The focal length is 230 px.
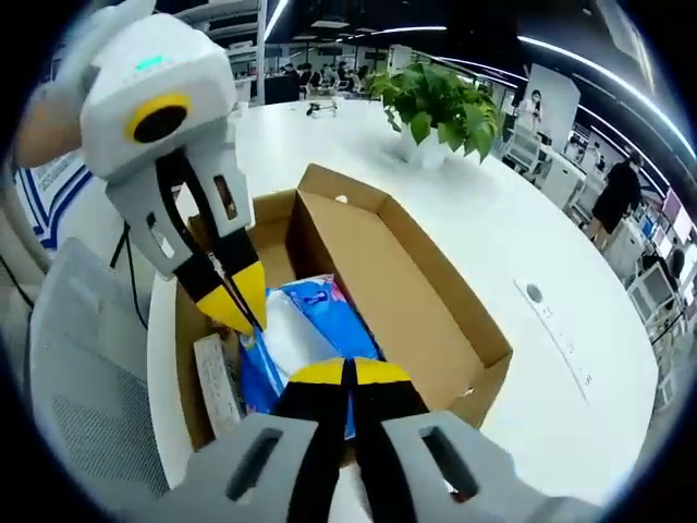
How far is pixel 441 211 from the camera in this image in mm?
442

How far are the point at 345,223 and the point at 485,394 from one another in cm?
24.0

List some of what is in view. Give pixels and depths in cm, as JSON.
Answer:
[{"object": "potted plant", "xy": [441, 98], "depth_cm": 40.4}, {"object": "box", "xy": [436, 316], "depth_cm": 23.8}, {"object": "white table", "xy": [513, 229], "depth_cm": 43.5}, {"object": "pack", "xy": [316, 327], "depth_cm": 14.6}]

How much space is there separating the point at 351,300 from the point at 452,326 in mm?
143

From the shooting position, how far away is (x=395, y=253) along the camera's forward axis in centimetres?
30.4

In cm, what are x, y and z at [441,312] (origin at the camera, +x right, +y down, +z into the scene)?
(11.0, 6.5, 25.3)

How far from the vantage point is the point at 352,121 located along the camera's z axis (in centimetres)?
90.3

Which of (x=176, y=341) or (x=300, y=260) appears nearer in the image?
(x=176, y=341)

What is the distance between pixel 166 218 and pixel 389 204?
32.2cm

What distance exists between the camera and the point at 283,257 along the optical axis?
12.54 inches

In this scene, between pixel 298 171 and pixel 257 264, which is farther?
pixel 298 171

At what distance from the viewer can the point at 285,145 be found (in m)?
0.640

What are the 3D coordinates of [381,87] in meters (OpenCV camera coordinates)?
(0.083, -0.436, 0.467)

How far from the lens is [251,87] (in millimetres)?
1613

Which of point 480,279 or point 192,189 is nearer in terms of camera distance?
point 192,189

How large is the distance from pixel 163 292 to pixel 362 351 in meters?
0.306

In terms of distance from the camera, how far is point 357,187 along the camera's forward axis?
333mm

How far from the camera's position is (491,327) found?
0.219m
